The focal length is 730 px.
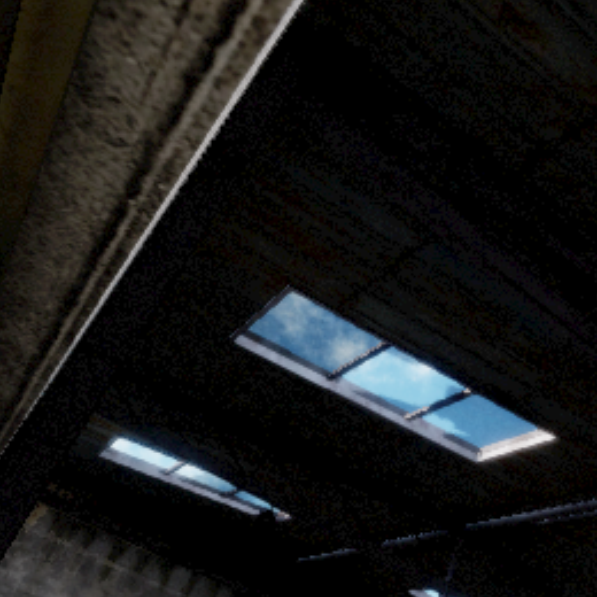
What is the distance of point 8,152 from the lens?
1.15 meters

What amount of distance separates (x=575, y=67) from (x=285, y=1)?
200 inches

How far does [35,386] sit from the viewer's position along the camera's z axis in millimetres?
1994

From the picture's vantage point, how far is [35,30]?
3.08 ft

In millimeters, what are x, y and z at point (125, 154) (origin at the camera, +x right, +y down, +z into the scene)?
(-217, -180, 1100)

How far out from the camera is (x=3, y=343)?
1834 mm

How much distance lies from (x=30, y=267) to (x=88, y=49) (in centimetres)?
60

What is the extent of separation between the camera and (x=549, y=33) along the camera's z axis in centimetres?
515

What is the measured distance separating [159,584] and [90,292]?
1967 cm

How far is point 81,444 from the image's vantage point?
55.2 feet

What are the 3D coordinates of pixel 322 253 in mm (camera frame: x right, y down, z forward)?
(328, -420, 8151)

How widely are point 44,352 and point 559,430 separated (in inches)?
361

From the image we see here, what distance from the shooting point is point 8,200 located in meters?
1.25

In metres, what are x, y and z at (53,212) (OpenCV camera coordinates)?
(-0.36, -0.12, 1.29)

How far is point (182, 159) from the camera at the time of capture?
3.46 feet

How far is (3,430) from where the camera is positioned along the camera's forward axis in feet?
7.95
